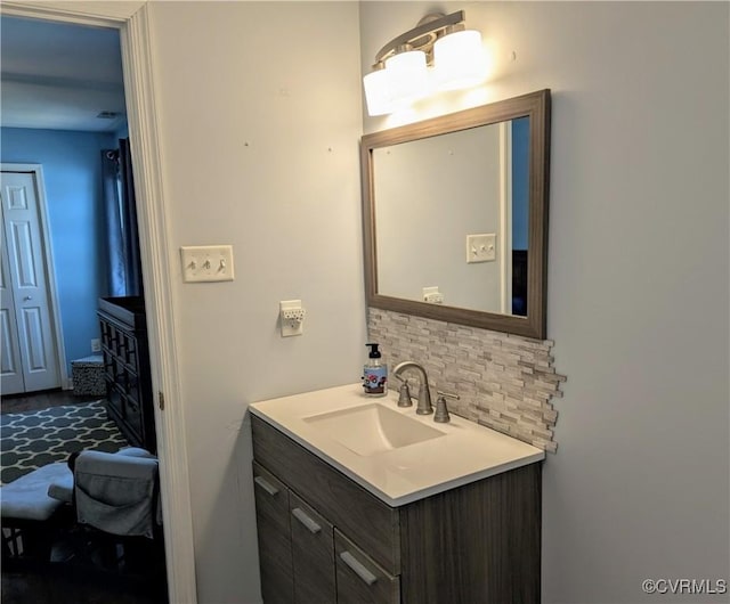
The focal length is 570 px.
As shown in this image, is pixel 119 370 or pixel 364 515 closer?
pixel 364 515

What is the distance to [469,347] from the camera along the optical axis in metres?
1.67

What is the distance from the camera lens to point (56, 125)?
476 cm

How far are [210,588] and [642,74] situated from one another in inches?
77.5

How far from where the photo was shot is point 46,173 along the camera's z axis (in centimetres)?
491

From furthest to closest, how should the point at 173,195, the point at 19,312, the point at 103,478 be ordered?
1. the point at 19,312
2. the point at 103,478
3. the point at 173,195

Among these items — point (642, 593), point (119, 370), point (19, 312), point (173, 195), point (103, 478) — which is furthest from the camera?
point (19, 312)

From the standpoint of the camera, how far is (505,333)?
60.2 inches

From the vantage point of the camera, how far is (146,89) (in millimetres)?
1665

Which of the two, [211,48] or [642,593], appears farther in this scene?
[211,48]

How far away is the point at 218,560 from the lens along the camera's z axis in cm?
194

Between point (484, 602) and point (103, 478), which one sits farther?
point (103, 478)

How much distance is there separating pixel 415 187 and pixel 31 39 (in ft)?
6.81

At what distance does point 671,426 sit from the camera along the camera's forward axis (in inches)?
45.4

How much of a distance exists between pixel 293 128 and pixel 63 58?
1.84 m

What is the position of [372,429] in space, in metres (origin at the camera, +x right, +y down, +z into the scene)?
(0.02, 0.41, 1.85)

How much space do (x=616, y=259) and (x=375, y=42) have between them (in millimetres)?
1159

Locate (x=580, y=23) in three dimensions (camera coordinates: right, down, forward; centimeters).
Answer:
(48, -62, 126)

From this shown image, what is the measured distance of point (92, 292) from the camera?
5.22 m

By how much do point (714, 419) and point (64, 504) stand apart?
2455 mm

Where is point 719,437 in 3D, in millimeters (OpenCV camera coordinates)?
(669, 255, 1074)

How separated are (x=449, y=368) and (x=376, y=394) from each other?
31 cm

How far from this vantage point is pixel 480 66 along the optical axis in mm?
1515
